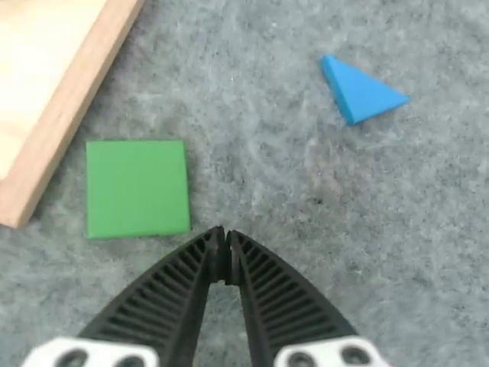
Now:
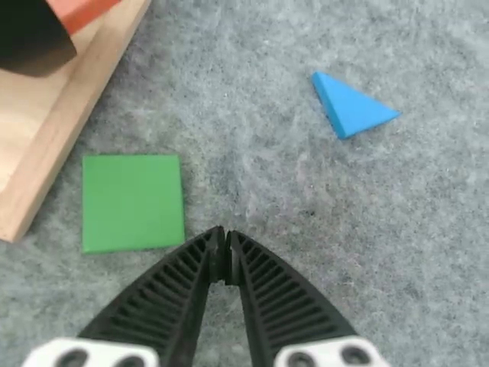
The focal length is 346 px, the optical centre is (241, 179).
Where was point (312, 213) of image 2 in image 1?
[320, 201]
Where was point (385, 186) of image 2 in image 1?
[394, 173]
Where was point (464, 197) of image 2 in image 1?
[475, 185]
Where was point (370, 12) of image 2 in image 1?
out of view
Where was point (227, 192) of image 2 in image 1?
[233, 179]
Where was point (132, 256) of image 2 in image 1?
[137, 242]
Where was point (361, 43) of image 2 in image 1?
[372, 25]
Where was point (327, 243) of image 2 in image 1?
[334, 232]
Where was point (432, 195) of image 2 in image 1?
[441, 183]
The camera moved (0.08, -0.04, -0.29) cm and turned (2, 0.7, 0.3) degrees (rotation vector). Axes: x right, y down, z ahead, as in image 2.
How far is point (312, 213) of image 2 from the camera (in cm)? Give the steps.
Same point in image 1: (320, 201)
Lens distortion: small
Corrected for the turn = (320, 201) rotated by (-2, -0.7, -0.3) degrees = (316, 213)
Parallax in x = 316 − 312 = 4 px, too small to triangulate
Estimated depth ≈ 16.2 cm
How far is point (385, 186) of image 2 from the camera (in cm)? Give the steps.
Same point in image 1: (394, 173)
Lens distortion: small
Corrected for the turn = (394, 173) rotated by (-2, -0.7, -0.3) degrees = (389, 184)
Parallax in x = 389 − 385 = 4 px, too small to triangulate
Estimated depth ≈ 17.6 cm
